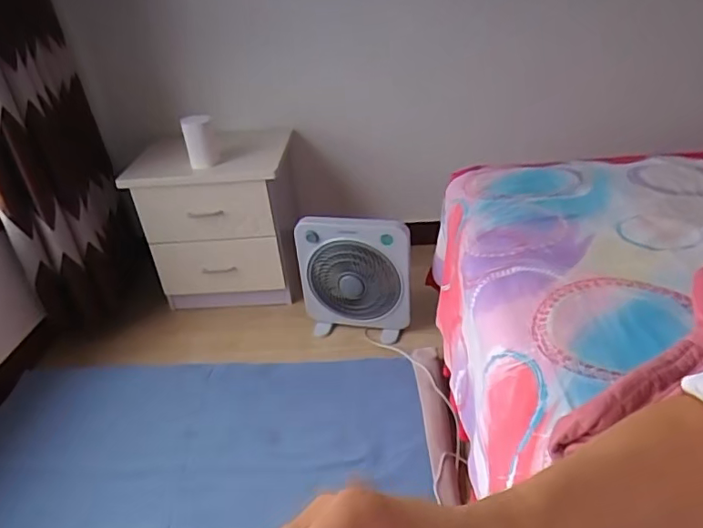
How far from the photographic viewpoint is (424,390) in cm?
138.2

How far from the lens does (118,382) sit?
1.477 metres

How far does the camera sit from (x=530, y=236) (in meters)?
1.115

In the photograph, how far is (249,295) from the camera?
1.915m

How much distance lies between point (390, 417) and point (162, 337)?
951 mm

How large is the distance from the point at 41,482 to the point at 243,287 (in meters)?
0.841

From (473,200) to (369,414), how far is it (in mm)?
589

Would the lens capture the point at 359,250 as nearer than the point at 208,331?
Yes

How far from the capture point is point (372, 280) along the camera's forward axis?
5.295ft

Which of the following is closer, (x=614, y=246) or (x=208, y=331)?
(x=614, y=246)

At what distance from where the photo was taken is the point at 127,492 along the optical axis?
121.5 centimetres

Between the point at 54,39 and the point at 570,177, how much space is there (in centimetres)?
168.4

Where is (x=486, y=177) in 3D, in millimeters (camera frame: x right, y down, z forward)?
(360, -231, 1444)

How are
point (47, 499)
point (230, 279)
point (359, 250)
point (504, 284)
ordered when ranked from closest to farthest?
point (504, 284) < point (47, 499) < point (359, 250) < point (230, 279)

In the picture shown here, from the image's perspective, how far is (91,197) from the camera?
1830 mm

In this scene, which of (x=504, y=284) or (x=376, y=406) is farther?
(x=376, y=406)

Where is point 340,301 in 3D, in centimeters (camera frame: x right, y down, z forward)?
(-3.5, 11.7, 167.7)

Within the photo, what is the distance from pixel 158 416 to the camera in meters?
1.351

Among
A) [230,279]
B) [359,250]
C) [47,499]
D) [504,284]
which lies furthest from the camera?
[230,279]

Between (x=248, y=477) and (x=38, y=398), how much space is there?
68.1 centimetres

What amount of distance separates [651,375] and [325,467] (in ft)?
2.541

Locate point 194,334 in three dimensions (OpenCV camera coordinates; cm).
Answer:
(-54.9, 24.7, 189.8)

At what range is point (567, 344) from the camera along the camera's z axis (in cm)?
84.5
